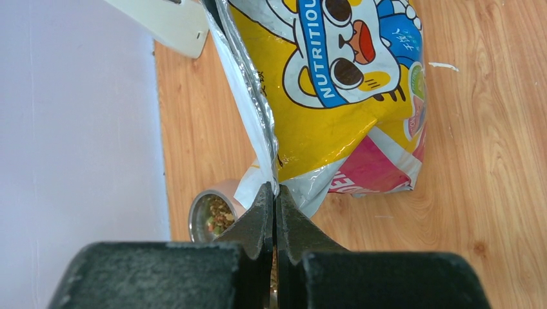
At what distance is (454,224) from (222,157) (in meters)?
0.393

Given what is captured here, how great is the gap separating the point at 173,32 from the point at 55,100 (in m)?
0.268

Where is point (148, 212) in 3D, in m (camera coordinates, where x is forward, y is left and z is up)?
(0.642, 0.300, -0.128)

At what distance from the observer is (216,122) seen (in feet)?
1.828

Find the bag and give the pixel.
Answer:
(336,96)

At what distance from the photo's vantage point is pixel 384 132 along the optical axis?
21.3 centimetres

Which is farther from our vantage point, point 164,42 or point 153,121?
point 153,121

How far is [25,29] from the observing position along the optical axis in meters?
0.526

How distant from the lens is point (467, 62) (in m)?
0.307

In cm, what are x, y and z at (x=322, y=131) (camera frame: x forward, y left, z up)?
(17.6, -2.8, 1.6)

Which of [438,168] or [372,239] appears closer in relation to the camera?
[438,168]

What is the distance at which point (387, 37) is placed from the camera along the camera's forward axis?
0.214 metres

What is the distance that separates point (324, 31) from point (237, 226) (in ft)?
0.514

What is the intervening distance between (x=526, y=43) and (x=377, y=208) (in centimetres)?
23.4

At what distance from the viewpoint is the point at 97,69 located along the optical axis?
0.615m

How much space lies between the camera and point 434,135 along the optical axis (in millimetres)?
326

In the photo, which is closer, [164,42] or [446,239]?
[446,239]

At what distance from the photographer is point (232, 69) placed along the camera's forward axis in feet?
0.432
